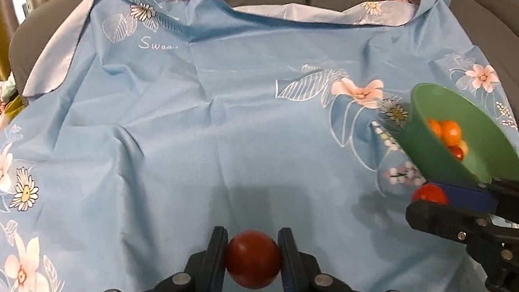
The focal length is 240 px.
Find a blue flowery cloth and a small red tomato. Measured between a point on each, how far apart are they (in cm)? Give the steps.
Blue flowery cloth: at (172, 120), depth ≈ 25.0 cm
Small red tomato: at (251, 254), depth ≈ 9.8 cm
Gap in the image plane ≈ 13.2 cm
Depth gap = 25.0 - 9.8 = 15.2 cm
Distance = sqrt(gap in the image plane^2 + depth gap^2) = sqrt(13.2^2 + 15.2^2) = 20.1 cm
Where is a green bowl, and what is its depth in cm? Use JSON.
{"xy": [425, 146], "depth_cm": 19.1}
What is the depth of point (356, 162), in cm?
25.1
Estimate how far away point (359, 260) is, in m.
0.183
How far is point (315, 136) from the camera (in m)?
0.272
